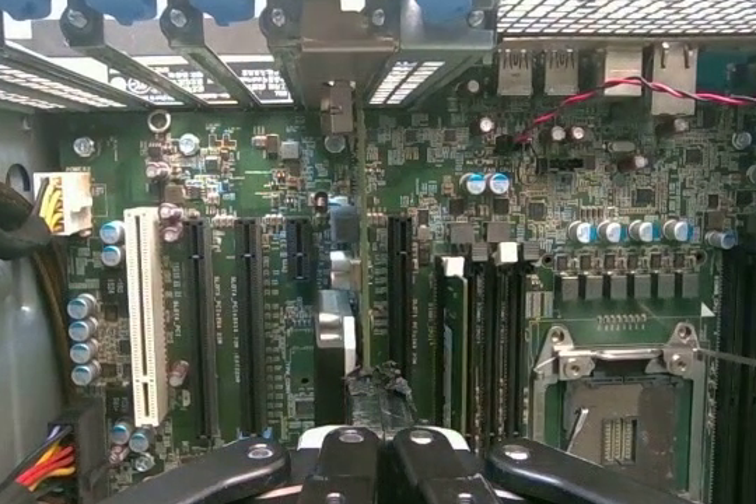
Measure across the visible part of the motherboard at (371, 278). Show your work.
True size: about 27.5 cm
Endpoints: (68, 272), (723, 286)
Size in the image = sqrt((723 - 68)^2 + (286 - 272)^2) = 655 px
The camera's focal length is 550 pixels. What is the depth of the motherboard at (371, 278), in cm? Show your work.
Depth = focal length * true size / size in the image = 550 * 27.5 / 655 = 23.1 cm
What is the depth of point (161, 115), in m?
0.22
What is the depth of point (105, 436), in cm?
22.1
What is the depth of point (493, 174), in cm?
22.0
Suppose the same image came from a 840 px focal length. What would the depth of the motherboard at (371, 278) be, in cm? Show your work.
Depth = focal length * true size / size in the image = 840 * 27.5 / 655 = 35.3 cm
